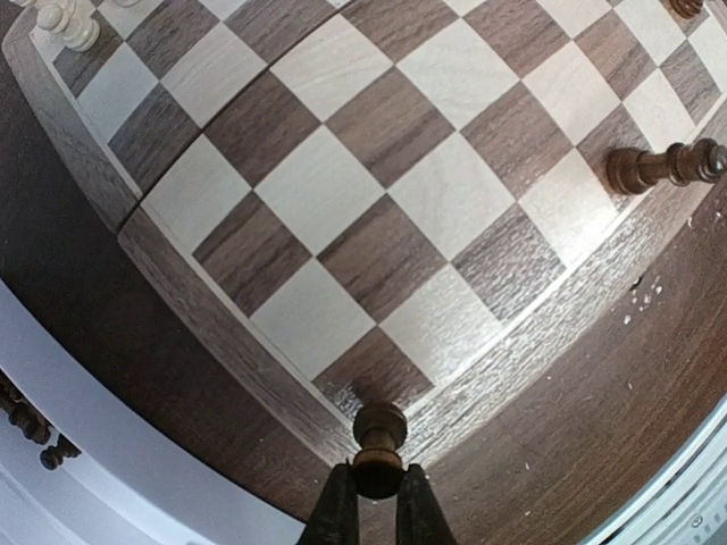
the spot at pixel (x=408, y=52) distance to camera:
11cm
lens-to-spot at pixel (x=403, y=410) distance:
13cm
the spot at pixel (x=219, y=133) z distance from camera:
11cm
